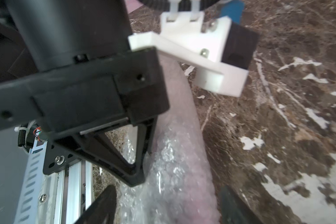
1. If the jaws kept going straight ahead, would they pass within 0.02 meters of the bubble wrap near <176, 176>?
Yes.
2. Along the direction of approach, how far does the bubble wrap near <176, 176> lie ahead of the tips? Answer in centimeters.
Close to 1.7 centimeters.
